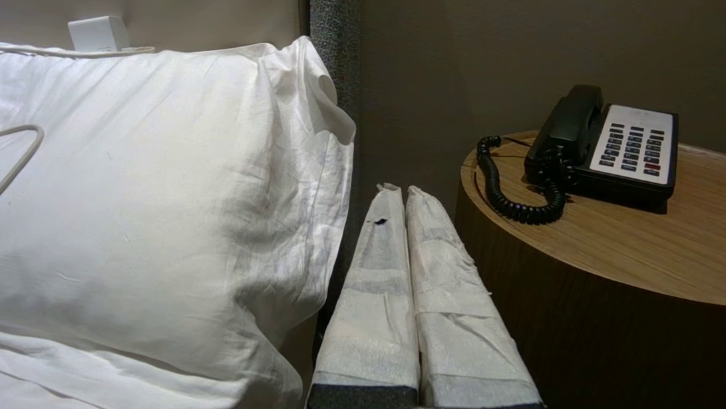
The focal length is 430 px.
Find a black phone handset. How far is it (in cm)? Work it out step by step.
Location: (576, 164)
Edge pixels: (481, 169), (676, 133)
Apparent span = √((676 − 481)² + (169 − 133)²) = 198 px
Physical span ≈ 23.9 cm
Distance from the camera = focal length × physical span ÷ apparent span = 430 × 23.9 ÷ 198 = 51.9 cm
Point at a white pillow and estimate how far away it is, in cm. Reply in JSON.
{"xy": [147, 254], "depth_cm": 29.3}
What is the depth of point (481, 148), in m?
0.568
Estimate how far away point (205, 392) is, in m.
0.282
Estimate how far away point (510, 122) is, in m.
0.754
